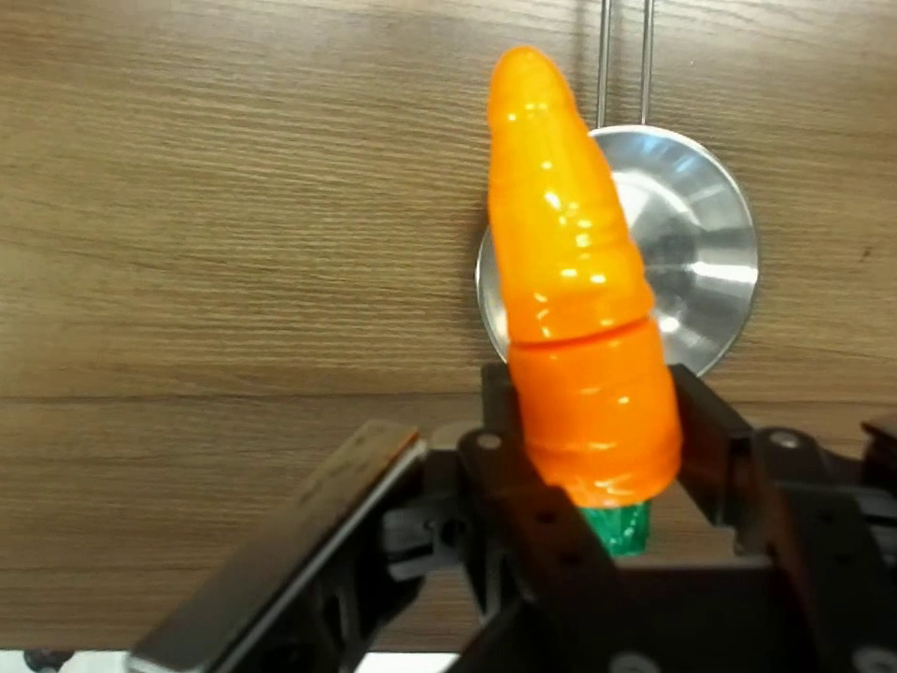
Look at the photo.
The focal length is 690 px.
* **the carrot plushie grip opening:** 0.030 meters
* **the carrot plushie z-depth:** 0.141 meters
* **camera-to-brown wooden table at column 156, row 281 distance:** 0.336 meters
* **the carrot plushie real-world length:** 0.113 meters
